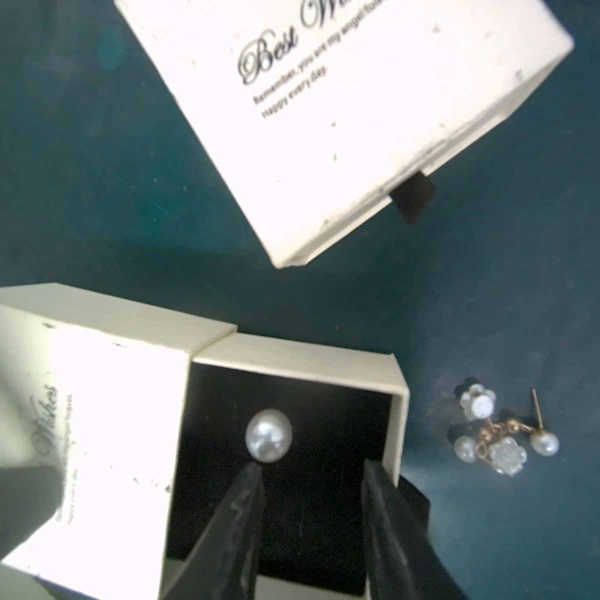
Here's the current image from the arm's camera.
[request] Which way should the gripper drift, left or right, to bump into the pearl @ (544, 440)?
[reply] right
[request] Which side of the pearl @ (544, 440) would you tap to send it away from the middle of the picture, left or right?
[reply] left
